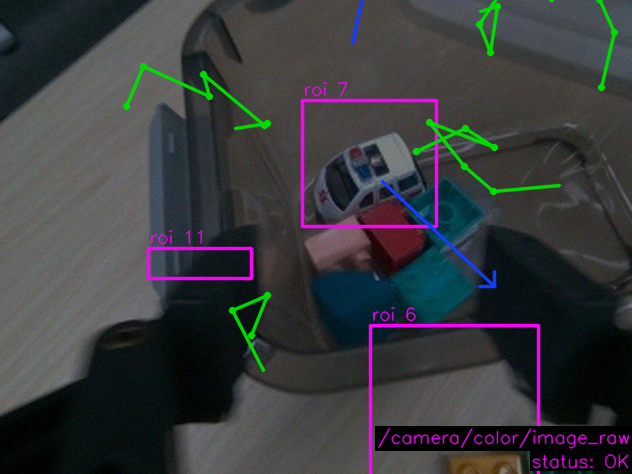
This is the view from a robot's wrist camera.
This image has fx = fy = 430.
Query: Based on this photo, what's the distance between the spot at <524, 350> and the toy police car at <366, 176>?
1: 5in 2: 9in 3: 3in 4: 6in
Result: 4
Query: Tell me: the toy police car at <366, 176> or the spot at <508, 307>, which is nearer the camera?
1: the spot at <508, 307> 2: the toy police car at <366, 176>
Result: 1
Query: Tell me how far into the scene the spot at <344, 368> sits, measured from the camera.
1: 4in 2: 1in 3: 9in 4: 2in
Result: 1
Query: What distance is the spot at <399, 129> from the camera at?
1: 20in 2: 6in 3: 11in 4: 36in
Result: 3
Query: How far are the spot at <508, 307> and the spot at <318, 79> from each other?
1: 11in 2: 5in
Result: 1
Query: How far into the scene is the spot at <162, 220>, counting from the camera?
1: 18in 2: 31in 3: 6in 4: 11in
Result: 3
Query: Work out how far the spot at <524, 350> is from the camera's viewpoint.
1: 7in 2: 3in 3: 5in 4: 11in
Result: 2
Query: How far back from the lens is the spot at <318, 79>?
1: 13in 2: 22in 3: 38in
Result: 1
